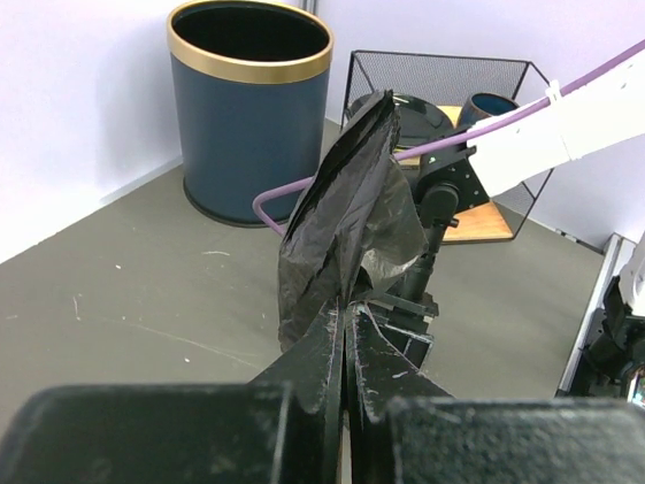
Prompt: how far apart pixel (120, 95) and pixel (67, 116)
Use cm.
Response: about 8.6 cm

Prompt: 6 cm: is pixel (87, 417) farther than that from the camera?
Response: no

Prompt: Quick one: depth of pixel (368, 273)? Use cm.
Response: about 12.9 cm

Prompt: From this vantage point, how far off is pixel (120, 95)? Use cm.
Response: about 69.8 cm

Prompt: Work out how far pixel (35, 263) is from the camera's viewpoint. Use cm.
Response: about 63.5 cm

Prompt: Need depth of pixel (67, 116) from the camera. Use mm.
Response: about 645 mm

